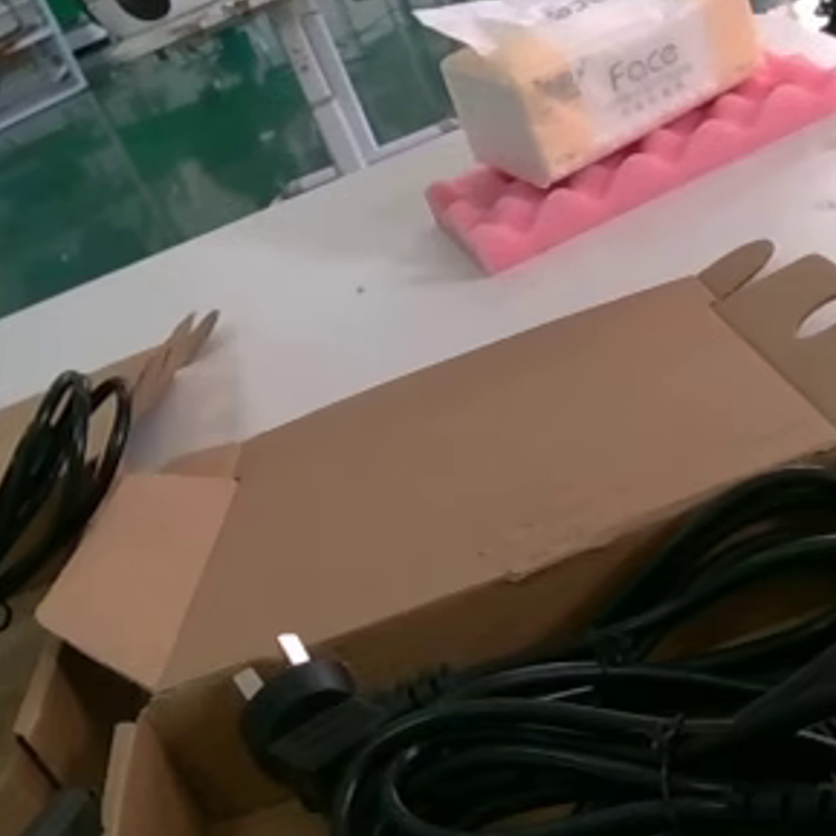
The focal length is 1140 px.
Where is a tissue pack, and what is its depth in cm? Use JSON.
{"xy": [574, 65], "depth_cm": 59.8}
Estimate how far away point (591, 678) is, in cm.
28.3
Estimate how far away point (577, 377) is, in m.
0.466
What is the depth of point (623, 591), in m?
0.330
